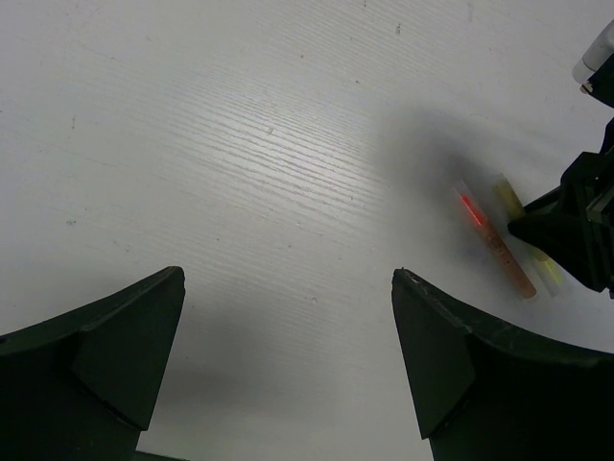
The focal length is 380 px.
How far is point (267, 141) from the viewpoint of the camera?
0.26 metres

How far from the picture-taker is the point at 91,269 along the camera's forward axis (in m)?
0.24

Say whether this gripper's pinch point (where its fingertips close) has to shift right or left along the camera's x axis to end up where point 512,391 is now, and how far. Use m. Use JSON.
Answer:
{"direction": "right", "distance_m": 0.042}

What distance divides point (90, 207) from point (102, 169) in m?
0.03

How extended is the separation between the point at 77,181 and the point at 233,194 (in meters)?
0.10

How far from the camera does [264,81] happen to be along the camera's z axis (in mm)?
262

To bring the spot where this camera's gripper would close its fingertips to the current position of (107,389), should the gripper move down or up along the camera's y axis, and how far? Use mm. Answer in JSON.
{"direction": "down", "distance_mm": 22}

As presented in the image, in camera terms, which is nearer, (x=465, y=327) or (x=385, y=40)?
(x=465, y=327)

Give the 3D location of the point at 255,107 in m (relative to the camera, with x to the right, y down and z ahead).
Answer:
(-0.031, -0.088, 0.262)

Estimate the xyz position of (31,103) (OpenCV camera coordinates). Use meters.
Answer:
(-0.169, -0.082, 0.234)

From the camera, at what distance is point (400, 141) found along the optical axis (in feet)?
0.93

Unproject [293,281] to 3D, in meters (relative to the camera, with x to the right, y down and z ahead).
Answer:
(-0.005, 0.034, 0.272)

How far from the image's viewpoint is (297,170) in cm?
26.9

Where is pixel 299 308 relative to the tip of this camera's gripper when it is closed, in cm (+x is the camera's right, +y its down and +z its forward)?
(0.5, 3.7, 12.4)

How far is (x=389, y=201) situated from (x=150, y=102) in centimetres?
18.2

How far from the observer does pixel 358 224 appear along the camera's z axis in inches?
11.01

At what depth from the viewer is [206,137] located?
0.26 m

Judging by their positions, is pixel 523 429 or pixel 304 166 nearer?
pixel 523 429

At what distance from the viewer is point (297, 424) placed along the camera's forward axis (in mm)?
277

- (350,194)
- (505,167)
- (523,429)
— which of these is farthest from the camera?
(505,167)

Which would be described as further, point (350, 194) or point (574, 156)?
point (574, 156)

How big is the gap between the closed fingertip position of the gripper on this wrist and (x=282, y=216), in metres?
0.12

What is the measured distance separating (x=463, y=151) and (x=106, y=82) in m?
0.26

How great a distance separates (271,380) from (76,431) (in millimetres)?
203

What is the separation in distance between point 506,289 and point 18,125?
1.219 feet

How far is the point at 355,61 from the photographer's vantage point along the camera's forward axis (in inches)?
10.80

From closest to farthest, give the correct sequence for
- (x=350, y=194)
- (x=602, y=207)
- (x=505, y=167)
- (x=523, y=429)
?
(x=523, y=429) < (x=602, y=207) < (x=350, y=194) < (x=505, y=167)
